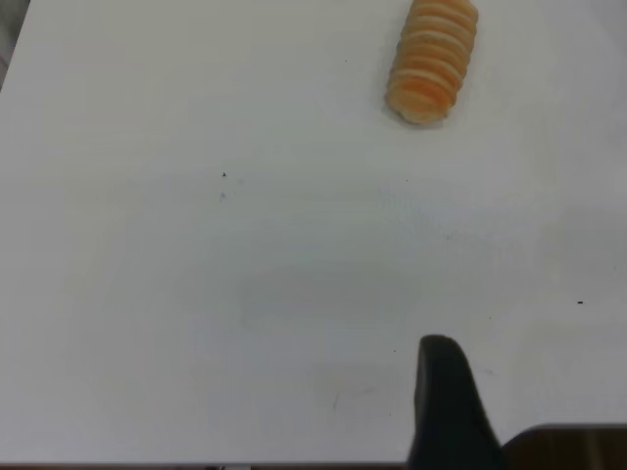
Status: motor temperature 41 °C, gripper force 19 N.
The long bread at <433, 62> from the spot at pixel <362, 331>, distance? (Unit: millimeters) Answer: 236
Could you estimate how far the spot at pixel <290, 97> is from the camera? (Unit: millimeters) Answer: 550
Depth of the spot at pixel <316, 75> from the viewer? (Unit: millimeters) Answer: 561
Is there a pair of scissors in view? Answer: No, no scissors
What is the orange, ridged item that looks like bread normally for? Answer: Eating, or pretend food
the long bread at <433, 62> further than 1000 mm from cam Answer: No.
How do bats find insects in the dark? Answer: Many bats use echolocation, making calls and listening for the echoes.
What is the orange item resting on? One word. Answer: Table
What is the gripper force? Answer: The gripper force is 19 N.
